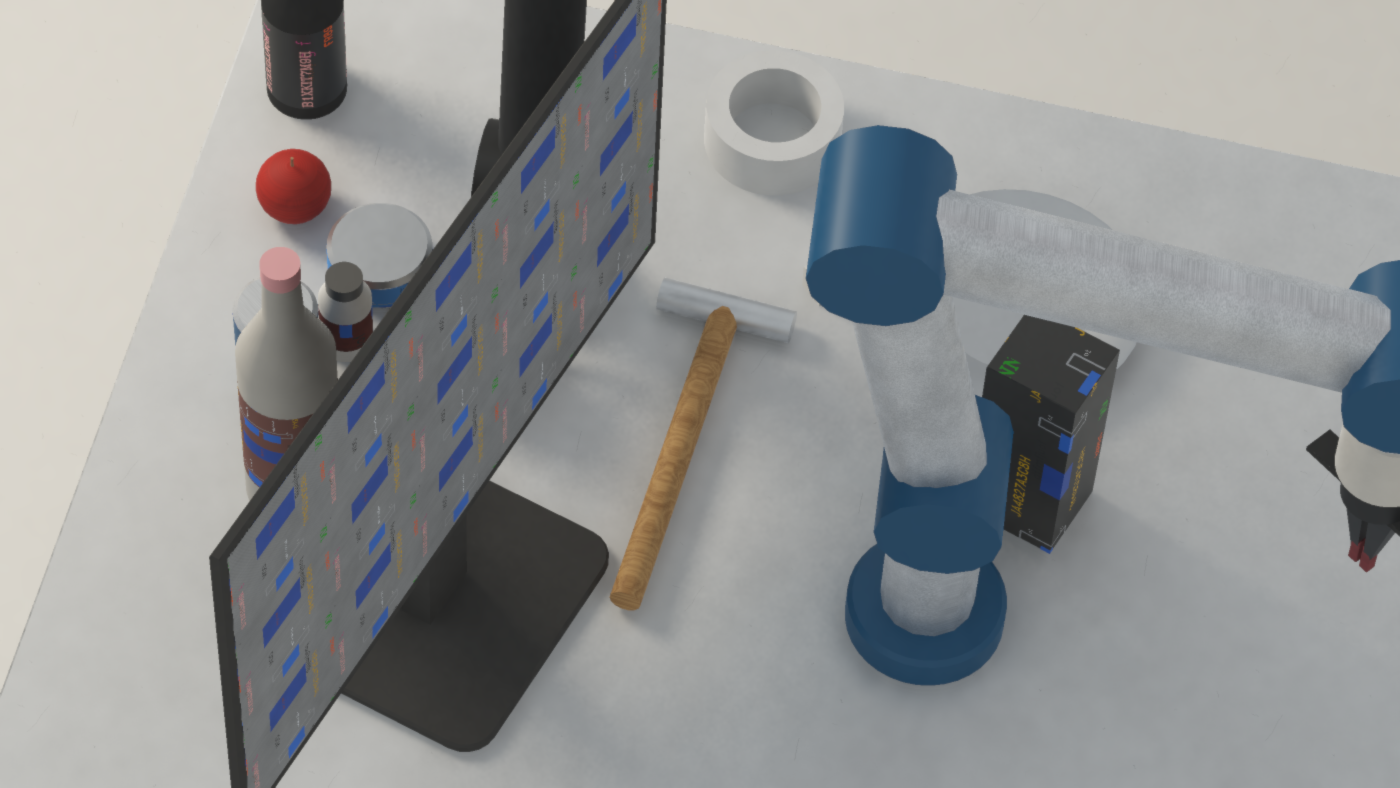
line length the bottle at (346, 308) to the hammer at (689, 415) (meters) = 0.28
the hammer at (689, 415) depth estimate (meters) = 3.78
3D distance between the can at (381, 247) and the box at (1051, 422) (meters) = 0.59
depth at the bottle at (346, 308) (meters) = 3.77
